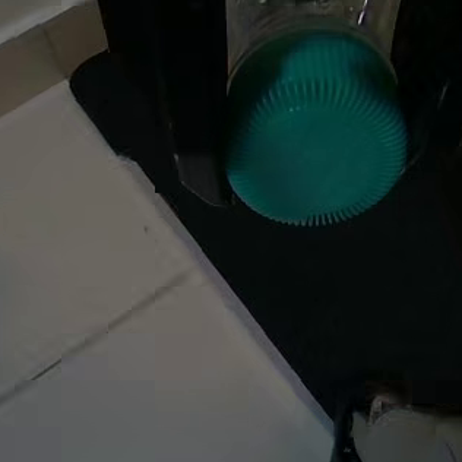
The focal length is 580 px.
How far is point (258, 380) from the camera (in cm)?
57.5
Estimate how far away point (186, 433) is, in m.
0.552
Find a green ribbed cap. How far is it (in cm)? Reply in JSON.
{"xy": [317, 138], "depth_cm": 8.3}
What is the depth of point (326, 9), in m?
0.095
